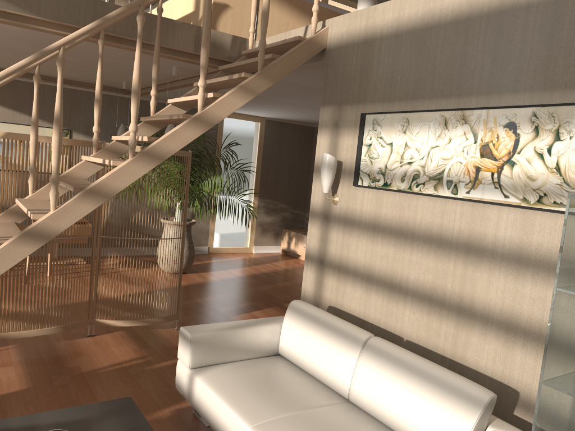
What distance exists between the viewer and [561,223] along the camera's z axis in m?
2.24

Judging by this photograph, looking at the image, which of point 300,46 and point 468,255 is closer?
point 468,255

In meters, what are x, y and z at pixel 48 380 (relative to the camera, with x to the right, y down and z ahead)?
(-1.61, 1.12, 3.37)

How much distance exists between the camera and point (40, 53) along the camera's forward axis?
8.76ft

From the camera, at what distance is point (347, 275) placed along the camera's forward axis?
11.2 feet

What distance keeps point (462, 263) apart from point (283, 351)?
1.24 m

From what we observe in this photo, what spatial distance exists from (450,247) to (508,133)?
0.67 metres

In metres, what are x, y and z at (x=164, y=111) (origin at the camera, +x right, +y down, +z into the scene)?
(-0.99, -0.84, 4.01)

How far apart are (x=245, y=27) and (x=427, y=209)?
3630mm

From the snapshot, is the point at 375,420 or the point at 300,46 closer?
the point at 375,420

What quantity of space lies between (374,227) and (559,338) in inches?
63.3

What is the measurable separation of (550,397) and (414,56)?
2.03 m

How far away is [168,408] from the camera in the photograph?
10.3 ft

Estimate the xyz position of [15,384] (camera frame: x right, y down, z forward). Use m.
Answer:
(-1.79, 1.11, 3.27)

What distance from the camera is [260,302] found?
5763 mm

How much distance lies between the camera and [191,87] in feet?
19.1

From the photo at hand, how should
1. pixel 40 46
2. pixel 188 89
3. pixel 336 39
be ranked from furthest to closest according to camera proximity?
pixel 188 89 > pixel 40 46 > pixel 336 39

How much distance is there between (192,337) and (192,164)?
4.24 meters

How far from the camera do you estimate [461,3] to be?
2712 mm

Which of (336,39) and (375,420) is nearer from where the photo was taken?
(375,420)

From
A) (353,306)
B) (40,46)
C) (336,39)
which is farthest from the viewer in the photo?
(40,46)

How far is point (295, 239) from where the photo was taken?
8.74m

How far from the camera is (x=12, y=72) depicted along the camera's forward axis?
261cm
